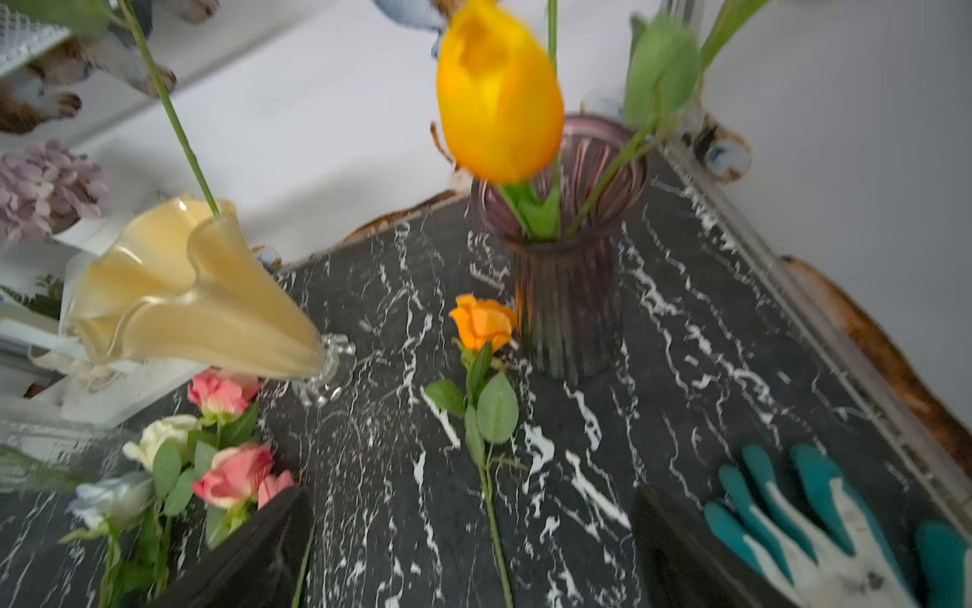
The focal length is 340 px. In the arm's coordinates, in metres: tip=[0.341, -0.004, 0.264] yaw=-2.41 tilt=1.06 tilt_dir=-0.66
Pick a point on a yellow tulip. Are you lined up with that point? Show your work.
Yellow tulip: pixel (497, 100)
Spot straight below the gripper: (558, 530)
Offset right in the image ≈ 0.023 m (measured in the arm's xy plane; from this camera angle, the point appears left of the landing spot)
Offset up in the image ≈ 0.064 m
Image right, in the arm's axes = (cos(yaw), sin(yaw)) = (cos(-2.41), sin(-2.41)) = (-0.744, -0.668)
Image up, in the arm's axes = (-sin(yaw), cos(yaw)) = (0.668, -0.744)
Move = offset right × image right + offset up × image up = 0.023 × (-0.744, -0.668) + 0.064 × (0.668, -0.744) = (0.026, -0.063) m
Goal = tip + move = (0.341, -0.004) + (0.026, -0.063) = (0.367, -0.067) m
Length of the move = √(0.026² + (-0.063)²) = 0.068 m
Lined up (within 0.02 m)? 0.068 ≥ 0.02, so no
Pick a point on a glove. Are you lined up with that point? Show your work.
Glove: pixel (816, 535)
Spot straight below the gripper: (558, 530)
Offset right in the image ≈ 0.172 m
Offset up in the image ≈ -0.003 m
Image right, in the arm's axes = (cos(yaw), sin(yaw)) = (cos(-2.41), sin(-2.41)) = (-0.744, -0.668)
Image up, in the arm's axes = (-sin(yaw), cos(yaw)) = (0.668, -0.744)
Move = offset right × image right + offset up × image up = 0.172 × (-0.744, -0.668) + (-0.003) × (0.668, -0.744) = (-0.130, -0.113) m
Goal = tip + move = (0.341, -0.004) + (-0.130, -0.113) = (0.211, -0.117) m
Length of the move = √((-0.130)² + (-0.113)²) = 0.172 m
Lined up (within 0.02 m)? 0.172 ≥ 0.02, so no
